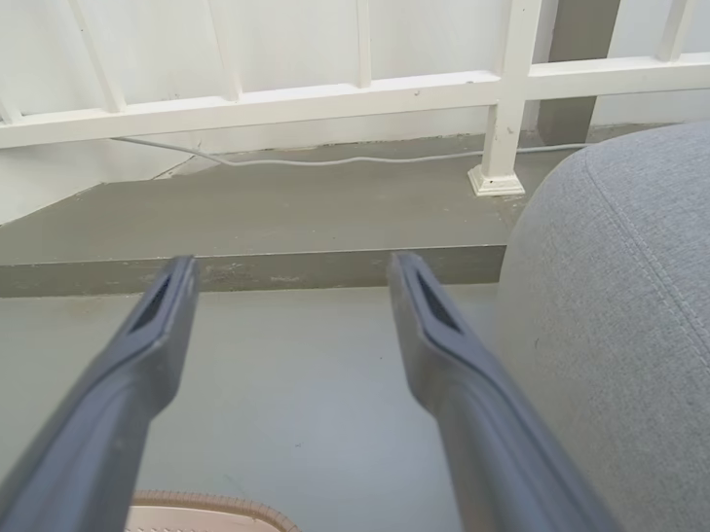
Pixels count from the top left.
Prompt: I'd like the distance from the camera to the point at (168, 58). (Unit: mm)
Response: Depth: 842 millimetres.

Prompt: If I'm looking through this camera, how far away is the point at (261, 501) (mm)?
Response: The point at (261, 501) sits about 509 millimetres away.

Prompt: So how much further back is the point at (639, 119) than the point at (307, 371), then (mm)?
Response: Depth difference is 285 millimetres.

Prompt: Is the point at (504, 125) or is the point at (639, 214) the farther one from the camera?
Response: That's the point at (504, 125).

